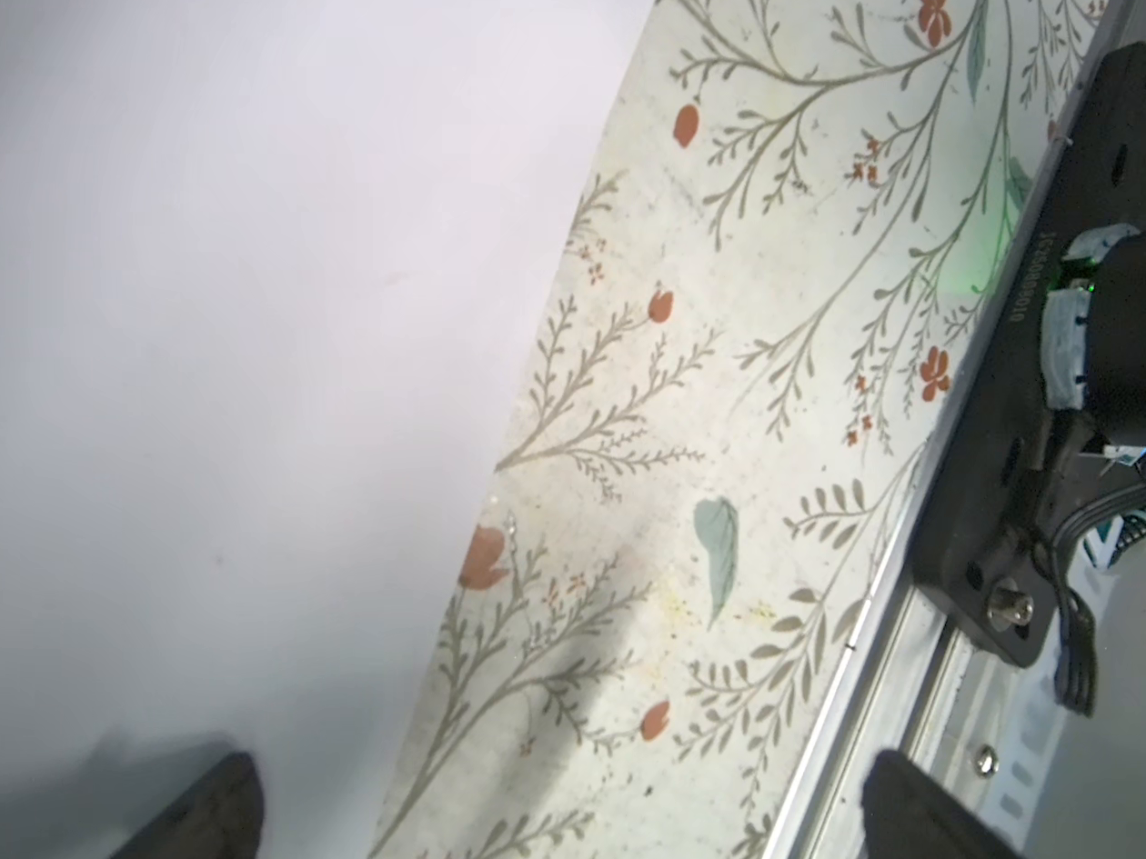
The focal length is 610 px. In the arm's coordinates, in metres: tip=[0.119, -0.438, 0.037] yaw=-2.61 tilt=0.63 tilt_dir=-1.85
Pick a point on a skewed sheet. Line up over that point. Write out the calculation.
Skewed sheet: at (62, 364)
Spot straight below the gripper: (489, 718)
Gap right in the image ≈ -0.062 m
Gap up in the image ≈ 0.061 m
Image right, in the arm's axes = (cos(yaw), sin(yaw)) = (cos(-2.61), sin(-2.61)) = (-0.862, -0.507)
Image up, in the arm's axes = (-sin(yaw), cos(yaw)) = (0.507, -0.862)
Move = gap right · image right + gap up · image up = -0.062 · (-0.862, -0.507) + 0.061 · (0.507, -0.862) = (0.084, -0.021) m
Goal = tip + move = (0.119, -0.438) + (0.084, -0.021) = (0.203, -0.459) m
Distance to move = √(0.084² + (-0.021)²) = 0.087 m
Already lined up (within 0.02 m)? 0.087 ≥ 0.02, so no
